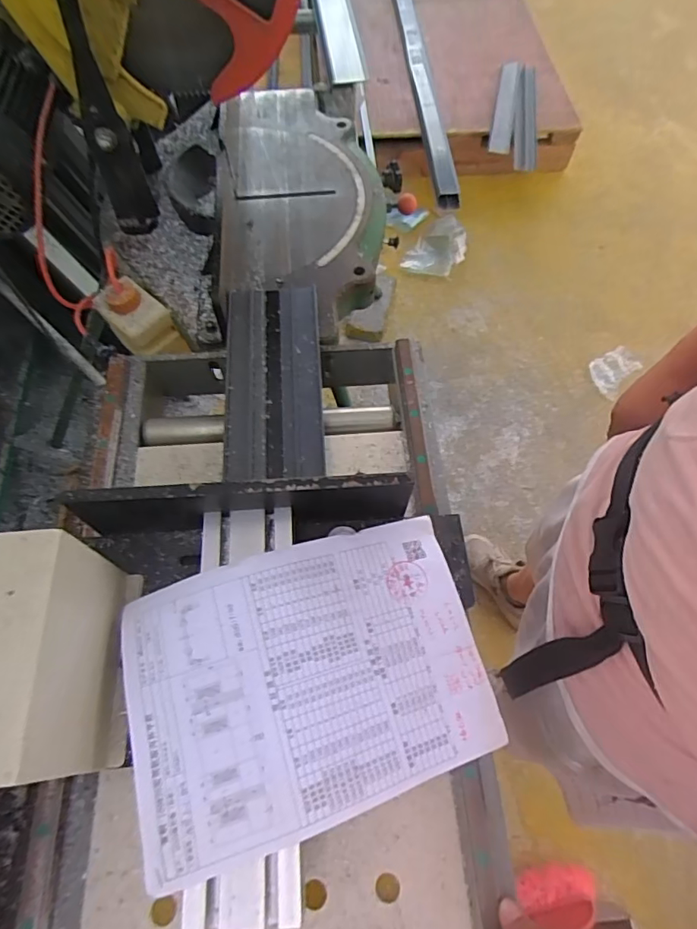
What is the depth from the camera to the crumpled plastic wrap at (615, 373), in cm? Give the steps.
Edge pixels: (629, 351), (595, 388)
Physical span across the line of sight ≈ 15.3 cm
Span in pixels = √((629 − 595)² + (388 − 351)²) = 50 px
Focal length ≈ 520 px
Distance = focal length × physical span ÷ span in pixels = 520 × 15.3 ÷ 50 = 159.1 cm
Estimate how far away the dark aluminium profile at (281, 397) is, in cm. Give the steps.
Edge pixels: (266, 290), (275, 480)
Physical span across the line of sight ≈ 22.4 cm
Span in pixels = √((275 − 266)² + (480 − 290)²) = 190 px
Distance = focal length × physical span ÷ span in pixels = 520 × 22.4 ÷ 190 = 61.3 cm
